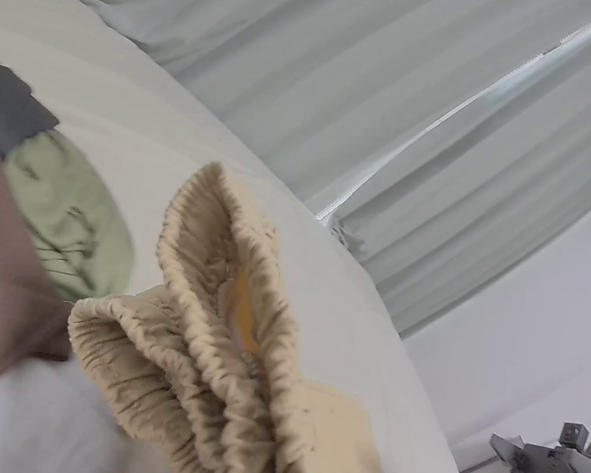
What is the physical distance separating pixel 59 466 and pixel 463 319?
2402mm

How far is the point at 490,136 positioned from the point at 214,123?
1.241 meters

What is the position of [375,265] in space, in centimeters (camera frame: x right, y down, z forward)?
(46.7, 15.6, 175.6)

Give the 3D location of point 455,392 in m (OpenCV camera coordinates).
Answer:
(1.150, 1.008, 1.795)

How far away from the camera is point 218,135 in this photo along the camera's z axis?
2.768 ft

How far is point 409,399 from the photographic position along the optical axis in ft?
2.498

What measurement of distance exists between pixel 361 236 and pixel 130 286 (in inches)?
57.28

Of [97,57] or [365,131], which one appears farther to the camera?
[365,131]

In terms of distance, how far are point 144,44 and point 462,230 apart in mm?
1778

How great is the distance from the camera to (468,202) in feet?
5.222

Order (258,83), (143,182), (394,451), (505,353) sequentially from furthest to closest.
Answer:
(505,353) > (258,83) > (394,451) > (143,182)

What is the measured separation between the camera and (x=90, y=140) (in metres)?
0.286

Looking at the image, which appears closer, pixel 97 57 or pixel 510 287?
pixel 97 57

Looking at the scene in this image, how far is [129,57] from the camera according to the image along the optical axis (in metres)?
0.674

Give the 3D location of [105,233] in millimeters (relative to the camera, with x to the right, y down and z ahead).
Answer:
(-125, -7, 177)

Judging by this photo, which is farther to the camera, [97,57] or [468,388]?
[468,388]

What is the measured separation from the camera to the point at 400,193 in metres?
1.472

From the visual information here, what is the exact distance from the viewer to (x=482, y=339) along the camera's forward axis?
6.149 ft

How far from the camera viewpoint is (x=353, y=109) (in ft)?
3.908

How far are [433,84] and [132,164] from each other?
4.127ft

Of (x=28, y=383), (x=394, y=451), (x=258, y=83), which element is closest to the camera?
(x=28, y=383)

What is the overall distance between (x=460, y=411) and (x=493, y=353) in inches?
18.01

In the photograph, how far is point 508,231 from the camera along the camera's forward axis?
1.768m
